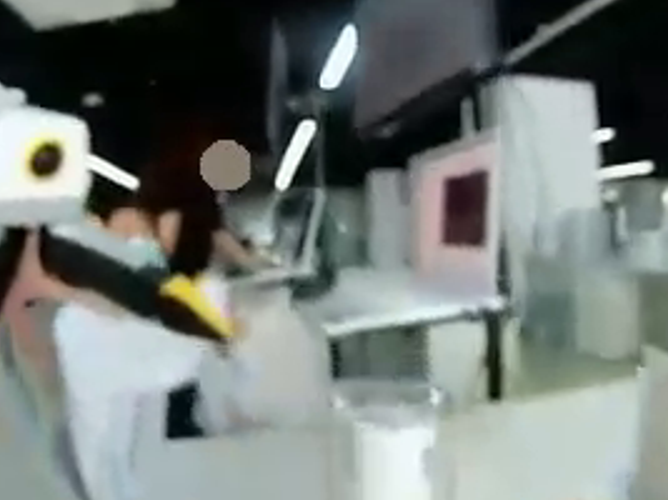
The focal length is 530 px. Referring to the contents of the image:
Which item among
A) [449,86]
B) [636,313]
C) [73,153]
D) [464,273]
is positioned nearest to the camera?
[73,153]

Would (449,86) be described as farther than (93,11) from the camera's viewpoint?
No

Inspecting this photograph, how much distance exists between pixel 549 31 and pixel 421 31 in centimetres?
373.5

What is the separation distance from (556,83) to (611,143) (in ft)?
3.24

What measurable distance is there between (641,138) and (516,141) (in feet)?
5.19

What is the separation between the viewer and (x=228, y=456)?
561 mm

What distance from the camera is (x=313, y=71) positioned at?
4.76 m

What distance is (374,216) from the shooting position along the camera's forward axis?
500.6 centimetres

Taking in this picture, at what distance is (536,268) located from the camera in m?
4.11

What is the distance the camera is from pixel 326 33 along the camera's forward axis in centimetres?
406.3

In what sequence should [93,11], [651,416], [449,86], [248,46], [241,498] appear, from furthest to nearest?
[248,46], [93,11], [449,86], [241,498], [651,416]

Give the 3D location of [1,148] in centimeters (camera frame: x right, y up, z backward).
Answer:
(-18.9, 6.2, -25.5)

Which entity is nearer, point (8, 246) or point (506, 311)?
point (8, 246)

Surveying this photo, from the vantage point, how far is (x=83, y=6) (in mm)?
2684

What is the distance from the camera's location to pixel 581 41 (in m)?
3.90

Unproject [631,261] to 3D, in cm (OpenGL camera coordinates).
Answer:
(199.2, -3.4, -318.7)

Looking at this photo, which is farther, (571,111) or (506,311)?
(571,111)

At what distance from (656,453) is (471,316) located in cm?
60.6

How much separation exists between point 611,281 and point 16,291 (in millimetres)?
3726

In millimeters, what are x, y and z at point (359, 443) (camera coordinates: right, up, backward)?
(5, -38, -99)

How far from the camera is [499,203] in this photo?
0.72 meters

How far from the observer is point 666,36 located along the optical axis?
3.45 metres

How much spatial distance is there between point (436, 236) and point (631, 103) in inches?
194.46
